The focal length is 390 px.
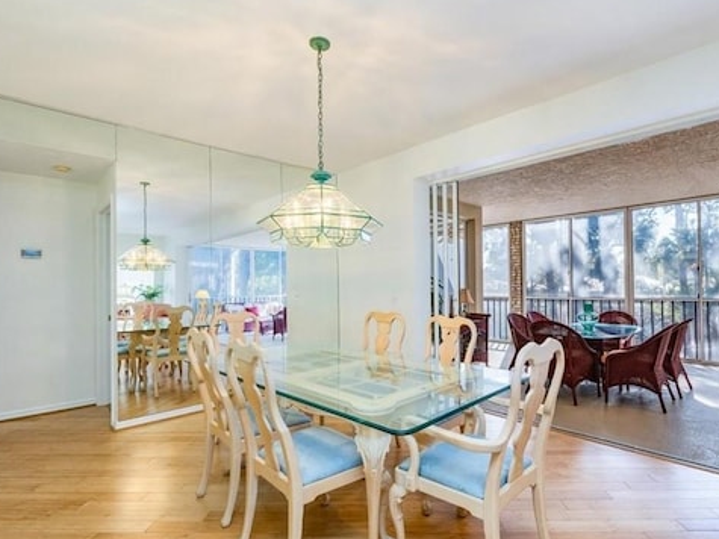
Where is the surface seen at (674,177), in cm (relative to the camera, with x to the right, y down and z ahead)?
(403, -116, 474)

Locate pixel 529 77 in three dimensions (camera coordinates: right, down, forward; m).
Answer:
(1.18, -1.31, 2.66)

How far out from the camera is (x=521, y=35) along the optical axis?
7.30 feet

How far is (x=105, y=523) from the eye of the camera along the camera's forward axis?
2108 millimetres

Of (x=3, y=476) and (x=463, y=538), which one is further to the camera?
(x=3, y=476)

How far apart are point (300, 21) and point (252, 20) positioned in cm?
25

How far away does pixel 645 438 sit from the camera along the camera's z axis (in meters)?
2.87

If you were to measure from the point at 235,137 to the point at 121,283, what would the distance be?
169 centimetres

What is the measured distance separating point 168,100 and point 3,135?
1.28 metres

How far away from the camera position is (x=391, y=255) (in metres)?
4.32

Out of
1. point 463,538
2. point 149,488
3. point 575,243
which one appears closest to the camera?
point 463,538

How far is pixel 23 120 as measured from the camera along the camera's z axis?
3.32 m

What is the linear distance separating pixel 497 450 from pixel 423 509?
957 mm

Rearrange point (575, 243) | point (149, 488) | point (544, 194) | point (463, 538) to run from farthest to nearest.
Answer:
1. point (575, 243)
2. point (544, 194)
3. point (149, 488)
4. point (463, 538)

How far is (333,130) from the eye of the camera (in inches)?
144

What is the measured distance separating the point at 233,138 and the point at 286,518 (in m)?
3.28

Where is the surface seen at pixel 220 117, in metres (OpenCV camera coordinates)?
(-1.14, -1.27, 3.44)

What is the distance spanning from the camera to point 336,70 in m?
2.64

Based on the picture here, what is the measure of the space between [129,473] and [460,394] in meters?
2.28

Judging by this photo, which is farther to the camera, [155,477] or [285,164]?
[285,164]

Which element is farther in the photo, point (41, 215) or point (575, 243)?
point (575, 243)

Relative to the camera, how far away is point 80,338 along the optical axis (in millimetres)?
4351

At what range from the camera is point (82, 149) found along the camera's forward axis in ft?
11.6
